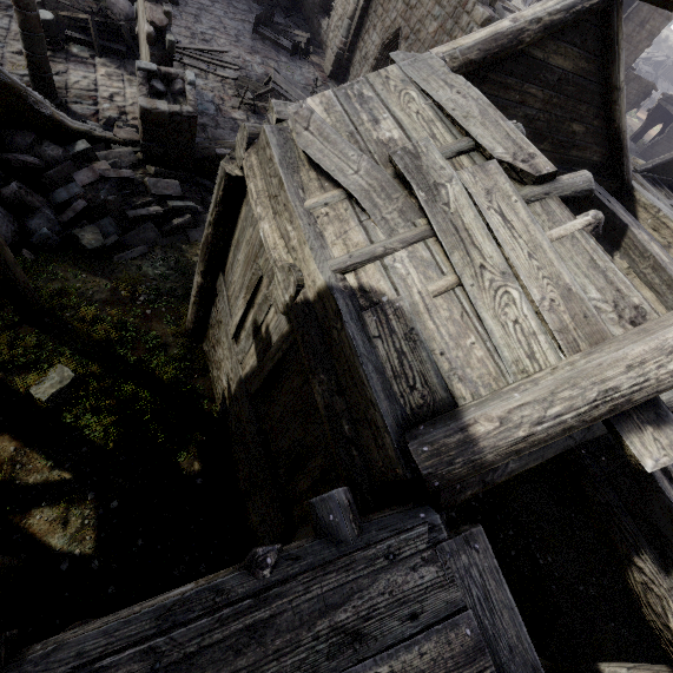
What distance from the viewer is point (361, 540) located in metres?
2.34

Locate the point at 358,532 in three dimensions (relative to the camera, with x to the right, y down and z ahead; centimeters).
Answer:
(15, 122, 238)

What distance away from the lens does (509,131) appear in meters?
3.79

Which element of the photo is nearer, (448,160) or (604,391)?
(604,391)

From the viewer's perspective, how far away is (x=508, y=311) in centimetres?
301

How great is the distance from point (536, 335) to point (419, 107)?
3.11 m

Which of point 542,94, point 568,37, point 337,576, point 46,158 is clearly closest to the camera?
point 337,576

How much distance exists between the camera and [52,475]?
6472mm

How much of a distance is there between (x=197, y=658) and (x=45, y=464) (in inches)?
241

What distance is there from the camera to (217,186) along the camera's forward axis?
18.4 ft

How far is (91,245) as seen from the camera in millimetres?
9084

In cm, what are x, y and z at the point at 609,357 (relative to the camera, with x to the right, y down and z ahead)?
(183, 14, 244)

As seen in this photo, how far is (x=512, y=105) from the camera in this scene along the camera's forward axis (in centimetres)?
597

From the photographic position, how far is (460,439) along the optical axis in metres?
2.44

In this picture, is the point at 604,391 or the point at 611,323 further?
the point at 611,323

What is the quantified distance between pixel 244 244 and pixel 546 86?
5.48 metres

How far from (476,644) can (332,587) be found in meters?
0.85

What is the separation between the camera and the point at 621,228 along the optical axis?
6.77 m

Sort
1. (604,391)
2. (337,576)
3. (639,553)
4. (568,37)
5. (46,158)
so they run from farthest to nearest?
(46,158) → (568,37) → (639,553) → (604,391) → (337,576)

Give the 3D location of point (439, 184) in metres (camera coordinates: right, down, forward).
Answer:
(0.99, -1.45, 3.53)

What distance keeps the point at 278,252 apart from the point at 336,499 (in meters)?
2.68

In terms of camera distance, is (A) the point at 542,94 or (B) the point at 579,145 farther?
(B) the point at 579,145

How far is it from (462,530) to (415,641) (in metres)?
0.67
